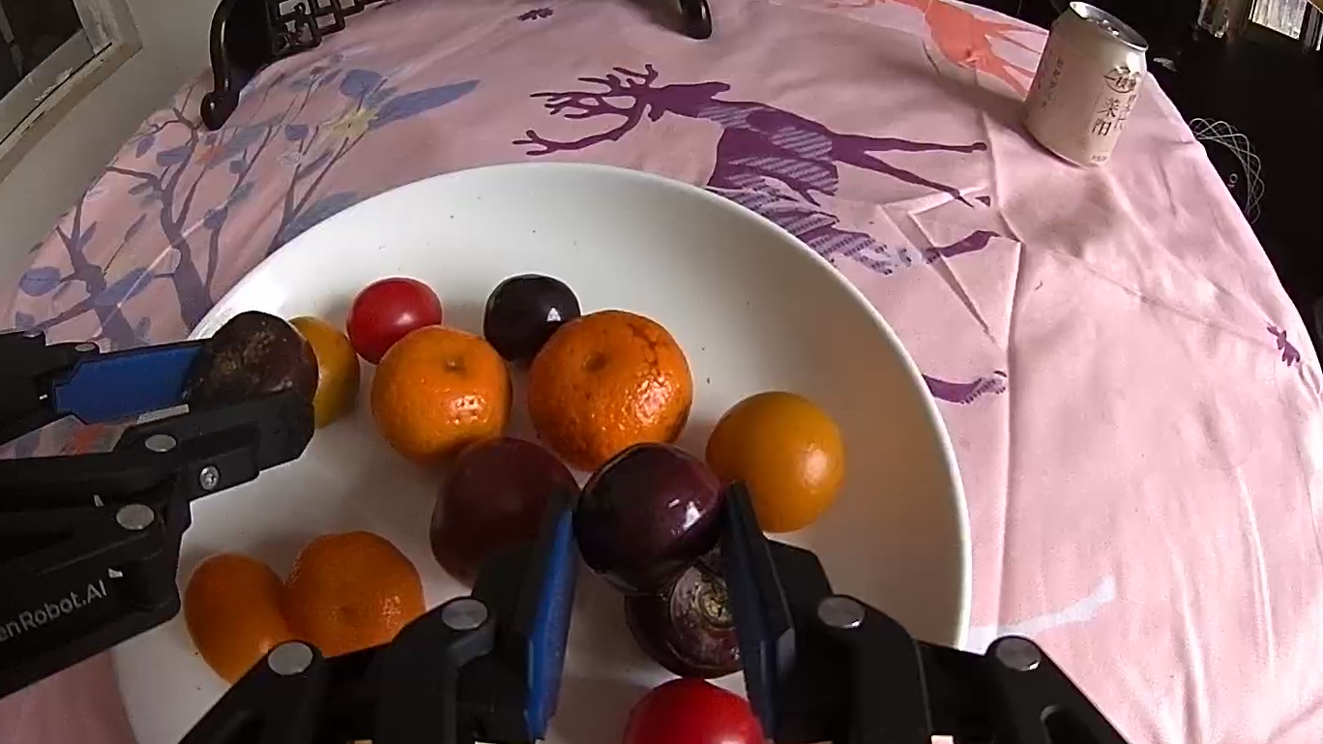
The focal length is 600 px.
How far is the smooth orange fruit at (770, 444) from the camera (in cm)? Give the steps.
True span ≈ 3.5 cm
Edge pixels: (736, 405), (828, 509)
Span in pixels = sqrt((828 - 736)^2 + (509 - 405)^2) = 139 px
Depth = focal length * true span / span in pixels = 600 * 3.5 / 139 = 15.1 cm
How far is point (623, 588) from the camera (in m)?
0.118
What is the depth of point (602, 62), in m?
0.330
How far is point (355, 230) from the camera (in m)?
0.201
